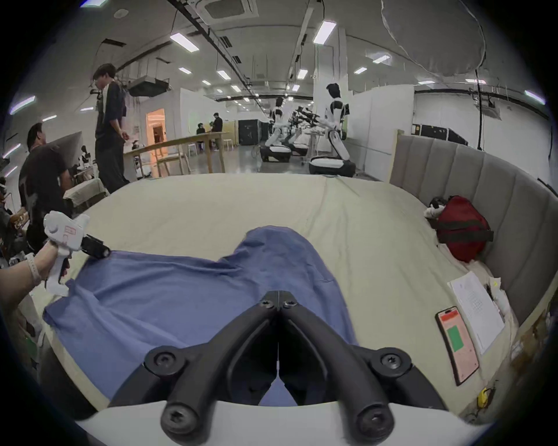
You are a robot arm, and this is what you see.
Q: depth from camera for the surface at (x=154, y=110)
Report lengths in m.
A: Around 4.623 meters.
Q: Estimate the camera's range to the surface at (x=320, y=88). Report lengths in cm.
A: Somewhere near 421.6 centimeters.
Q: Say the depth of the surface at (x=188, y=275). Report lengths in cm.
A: That's 27.9 centimeters.
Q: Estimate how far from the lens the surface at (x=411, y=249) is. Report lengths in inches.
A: Its depth is about 14.1 inches.
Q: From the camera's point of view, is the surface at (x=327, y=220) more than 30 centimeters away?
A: yep
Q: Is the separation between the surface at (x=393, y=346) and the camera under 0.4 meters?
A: yep
